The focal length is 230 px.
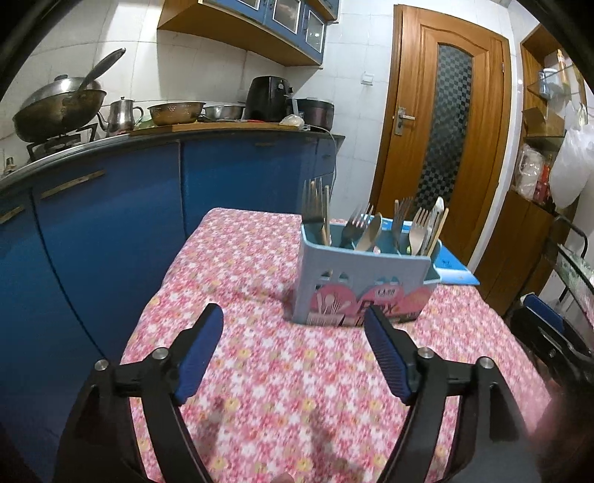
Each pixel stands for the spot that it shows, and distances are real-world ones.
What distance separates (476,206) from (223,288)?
159.1cm

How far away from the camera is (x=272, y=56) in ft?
3.64

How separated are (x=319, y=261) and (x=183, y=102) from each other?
0.71 meters

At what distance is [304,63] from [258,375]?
1.78 meters

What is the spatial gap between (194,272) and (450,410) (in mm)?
376

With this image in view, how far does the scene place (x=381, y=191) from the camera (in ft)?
4.47

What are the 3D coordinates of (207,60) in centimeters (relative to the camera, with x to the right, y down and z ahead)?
(-46.0, -96.6, 81.5)

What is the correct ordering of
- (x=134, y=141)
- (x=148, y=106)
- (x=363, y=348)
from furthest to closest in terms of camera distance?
(x=148, y=106)
(x=134, y=141)
(x=363, y=348)

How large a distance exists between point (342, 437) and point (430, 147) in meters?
1.49

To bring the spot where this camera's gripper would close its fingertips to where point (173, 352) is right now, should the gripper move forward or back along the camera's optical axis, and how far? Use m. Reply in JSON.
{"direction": "back", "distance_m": 0.062}

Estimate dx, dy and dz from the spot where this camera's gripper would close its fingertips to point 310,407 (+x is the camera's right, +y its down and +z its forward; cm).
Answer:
(1.3, 11.1, 4.1)

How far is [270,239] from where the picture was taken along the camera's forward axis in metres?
0.44

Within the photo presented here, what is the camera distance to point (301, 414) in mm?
165

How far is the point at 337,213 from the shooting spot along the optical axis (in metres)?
1.70

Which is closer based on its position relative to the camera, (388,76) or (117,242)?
(117,242)

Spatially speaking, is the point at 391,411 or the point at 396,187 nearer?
the point at 391,411

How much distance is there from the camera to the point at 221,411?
156 mm

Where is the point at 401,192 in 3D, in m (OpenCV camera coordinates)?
(0.671, -0.353, 1.321)

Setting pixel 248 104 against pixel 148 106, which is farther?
pixel 248 104

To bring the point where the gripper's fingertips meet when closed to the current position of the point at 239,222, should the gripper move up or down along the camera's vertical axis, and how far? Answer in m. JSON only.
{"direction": "up", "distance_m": 0.090}

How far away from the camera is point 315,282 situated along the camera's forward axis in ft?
0.78

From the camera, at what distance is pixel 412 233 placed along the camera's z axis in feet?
0.91

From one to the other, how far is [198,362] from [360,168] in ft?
5.26

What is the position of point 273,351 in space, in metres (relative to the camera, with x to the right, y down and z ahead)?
(-0.025, 0.110, 0.225)

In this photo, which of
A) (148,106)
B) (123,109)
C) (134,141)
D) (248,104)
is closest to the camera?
(134,141)

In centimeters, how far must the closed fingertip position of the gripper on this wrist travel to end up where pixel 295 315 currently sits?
14.9

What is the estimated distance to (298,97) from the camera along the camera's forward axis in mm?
1431
